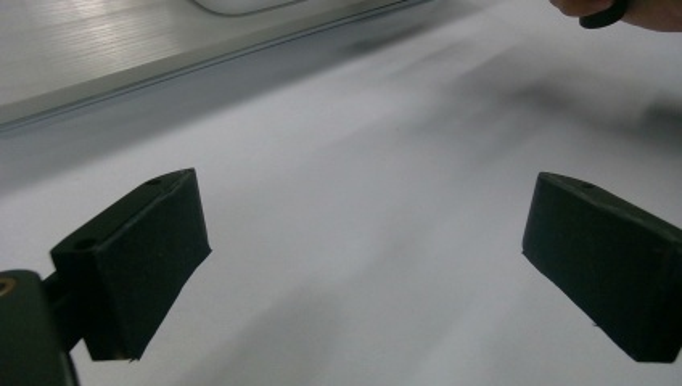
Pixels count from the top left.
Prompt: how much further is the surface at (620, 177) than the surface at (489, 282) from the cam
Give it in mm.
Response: 57 mm behind.

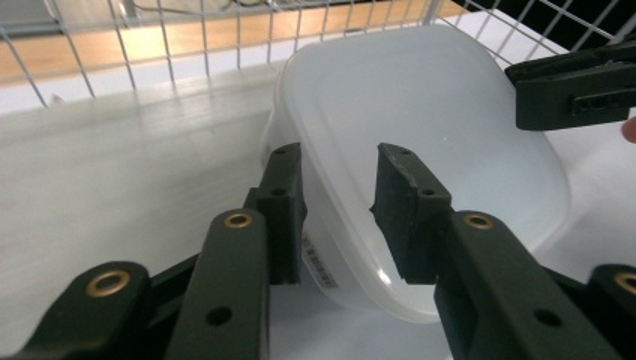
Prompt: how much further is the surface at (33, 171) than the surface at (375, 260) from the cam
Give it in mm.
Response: 50 mm behind.

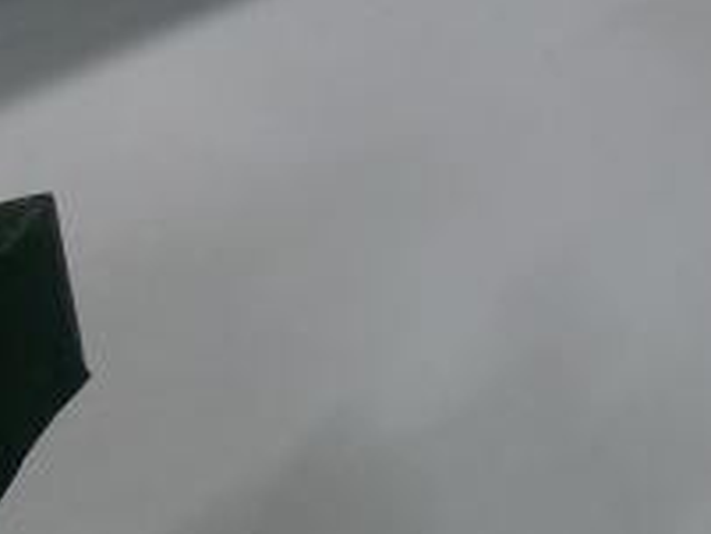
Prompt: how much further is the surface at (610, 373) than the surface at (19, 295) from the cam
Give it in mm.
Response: 78 mm behind.

